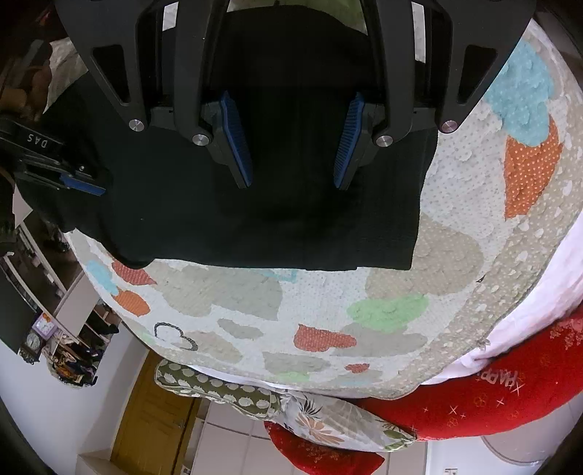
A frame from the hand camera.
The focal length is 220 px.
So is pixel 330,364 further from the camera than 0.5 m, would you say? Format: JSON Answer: {"answer": false}
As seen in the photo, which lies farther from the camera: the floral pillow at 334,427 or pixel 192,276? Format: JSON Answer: {"answer": "floral pillow at 334,427"}
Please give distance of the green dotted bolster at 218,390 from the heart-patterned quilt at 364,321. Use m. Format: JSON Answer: {"answer_m": 0.559}
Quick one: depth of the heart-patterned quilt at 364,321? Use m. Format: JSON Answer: {"answer_m": 0.248}
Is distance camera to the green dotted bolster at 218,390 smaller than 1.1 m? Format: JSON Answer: {"answer": true}
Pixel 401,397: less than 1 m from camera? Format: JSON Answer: {"answer": true}
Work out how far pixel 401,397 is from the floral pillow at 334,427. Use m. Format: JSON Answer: {"answer_m": 0.200}
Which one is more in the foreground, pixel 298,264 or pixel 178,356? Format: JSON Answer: {"answer": "pixel 298,264"}
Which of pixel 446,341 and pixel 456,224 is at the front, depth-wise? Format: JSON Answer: {"answer": "pixel 456,224"}
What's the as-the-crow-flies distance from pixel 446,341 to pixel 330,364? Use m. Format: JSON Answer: {"answer_m": 0.203}
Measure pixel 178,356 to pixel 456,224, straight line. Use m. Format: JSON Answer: {"answer_m": 0.676}
